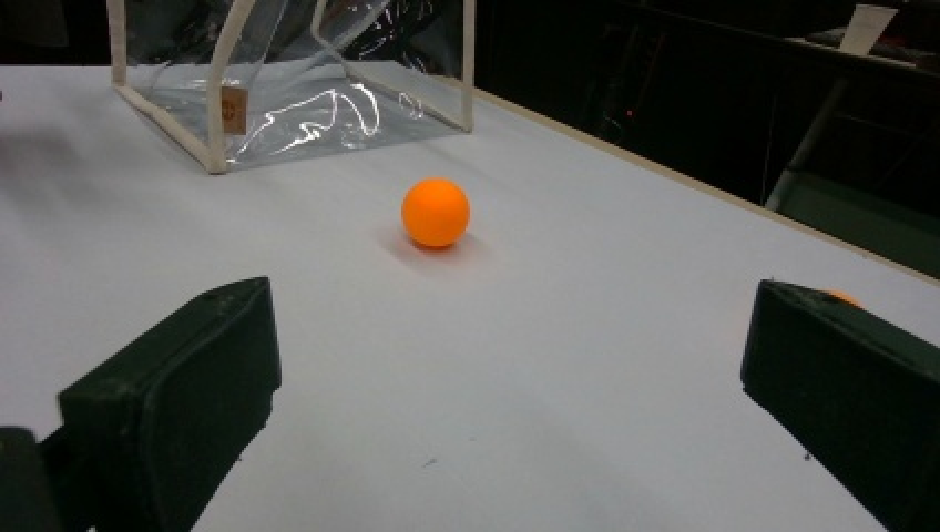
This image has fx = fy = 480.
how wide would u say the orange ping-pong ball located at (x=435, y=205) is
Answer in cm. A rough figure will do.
about 4 cm
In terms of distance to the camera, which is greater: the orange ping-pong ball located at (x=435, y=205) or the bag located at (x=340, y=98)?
the bag
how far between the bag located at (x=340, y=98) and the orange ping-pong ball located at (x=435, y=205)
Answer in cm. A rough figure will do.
about 30 cm
